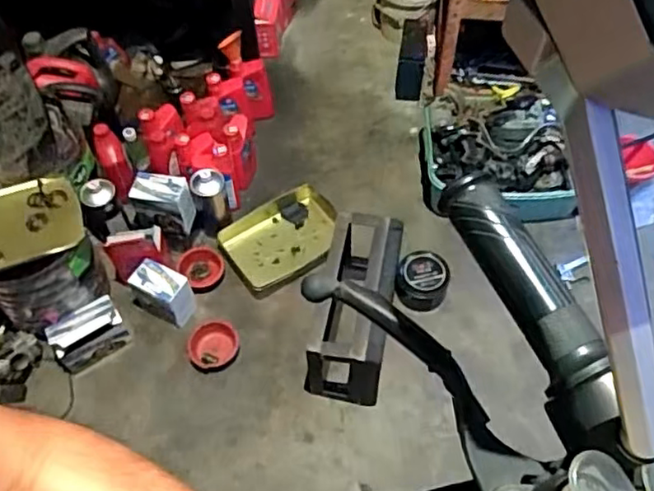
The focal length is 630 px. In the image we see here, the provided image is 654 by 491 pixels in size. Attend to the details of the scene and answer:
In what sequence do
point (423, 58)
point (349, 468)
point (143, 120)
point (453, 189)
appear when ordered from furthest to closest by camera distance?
point (423, 58)
point (143, 120)
point (349, 468)
point (453, 189)

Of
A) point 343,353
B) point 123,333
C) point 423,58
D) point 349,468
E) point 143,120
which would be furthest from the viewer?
point 423,58

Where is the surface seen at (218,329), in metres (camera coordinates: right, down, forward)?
(-0.269, 0.208, 1.554)

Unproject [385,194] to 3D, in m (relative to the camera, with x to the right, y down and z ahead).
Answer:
(0.176, -0.151, 1.868)

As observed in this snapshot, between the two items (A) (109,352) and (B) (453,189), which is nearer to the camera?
(B) (453,189)

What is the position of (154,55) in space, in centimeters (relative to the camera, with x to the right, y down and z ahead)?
(-55.3, -60.8, 200.4)

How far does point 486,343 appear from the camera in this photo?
161.2 centimetres

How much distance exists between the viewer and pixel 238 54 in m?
1.849

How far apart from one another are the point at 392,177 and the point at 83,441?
5.160ft

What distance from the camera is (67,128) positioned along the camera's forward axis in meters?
1.535

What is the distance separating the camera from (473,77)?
188.4 centimetres

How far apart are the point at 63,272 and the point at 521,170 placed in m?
1.161

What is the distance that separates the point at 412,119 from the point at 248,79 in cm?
51.3

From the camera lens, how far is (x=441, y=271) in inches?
62.30

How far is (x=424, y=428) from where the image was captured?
1454 millimetres

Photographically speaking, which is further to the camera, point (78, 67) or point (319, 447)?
point (78, 67)

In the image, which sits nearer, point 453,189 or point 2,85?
point 453,189

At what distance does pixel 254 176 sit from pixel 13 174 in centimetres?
65.0

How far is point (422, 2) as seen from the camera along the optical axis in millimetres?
2031

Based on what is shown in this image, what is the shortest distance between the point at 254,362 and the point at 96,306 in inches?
15.87

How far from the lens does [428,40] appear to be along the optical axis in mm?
2072

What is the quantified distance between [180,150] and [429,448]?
965 mm

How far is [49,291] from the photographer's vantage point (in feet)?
4.676
